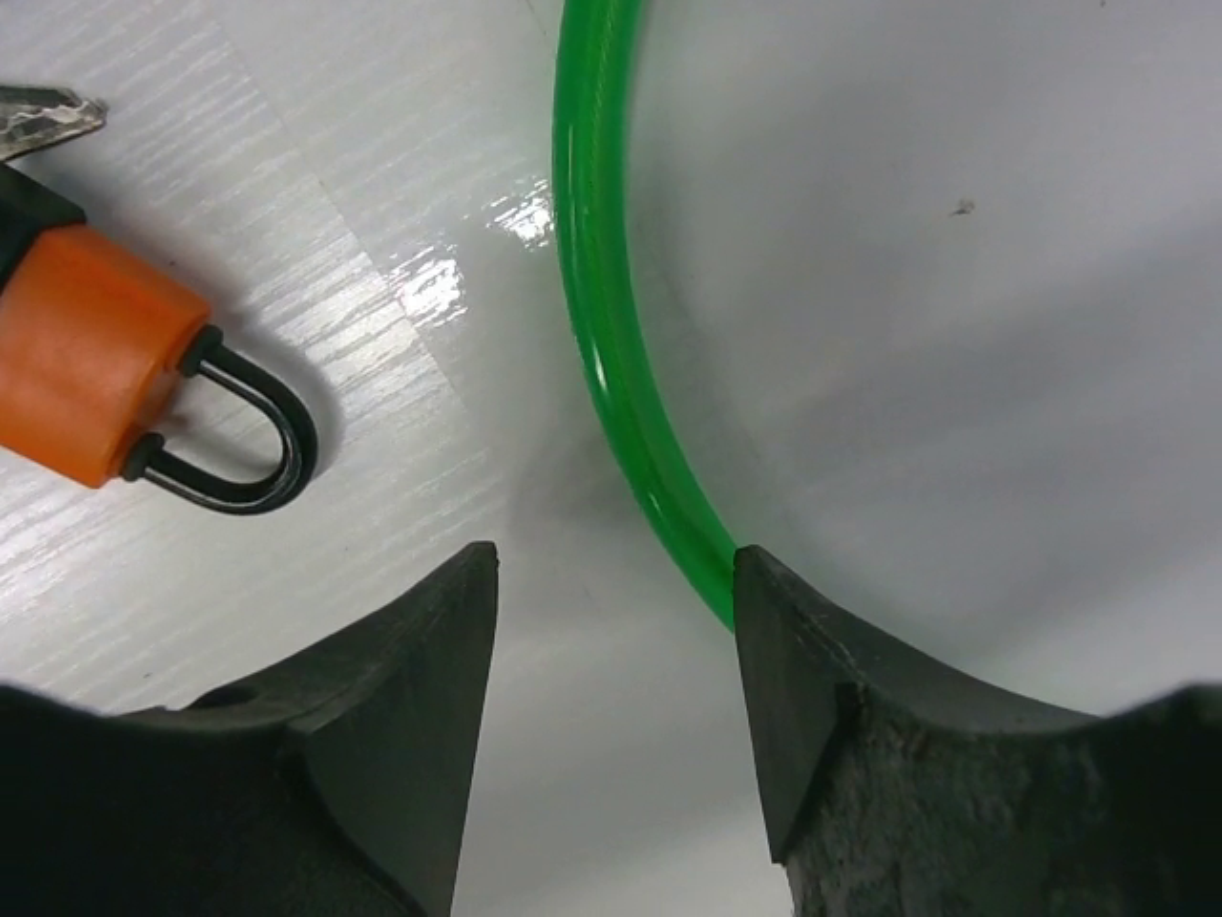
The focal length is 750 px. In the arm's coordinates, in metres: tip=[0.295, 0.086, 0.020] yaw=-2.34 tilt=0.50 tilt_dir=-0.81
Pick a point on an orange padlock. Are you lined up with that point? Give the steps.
Orange padlock: at (100, 333)
Going straight down, the gripper lands at: (613, 527)
Error right in the picture ≈ -0.087 m
Error up in the picture ≈ 0.048 m
Picture right, in the arm's axes = (cos(yaw), sin(yaw)) = (cos(-2.34), sin(-2.34)) = (-0.696, -0.718)
Picture up, in the arm's axes = (-sin(yaw), cos(yaw)) = (0.718, -0.696)
Move = error right · picture right + error up · picture up = -0.087 · (-0.696, -0.718) + 0.048 · (0.718, -0.696) = (0.095, 0.029) m
Target = tip + move = (0.295, 0.086) + (0.095, 0.029) = (0.390, 0.115) m
Length of the move = √(0.095² + 0.029²) = 0.099 m
Lined up (within 0.02 m)? 0.099 ≥ 0.02, so no
